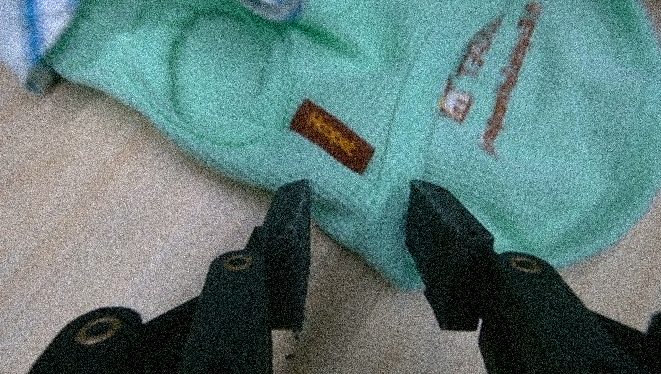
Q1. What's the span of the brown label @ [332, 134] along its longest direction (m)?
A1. 0.026 m

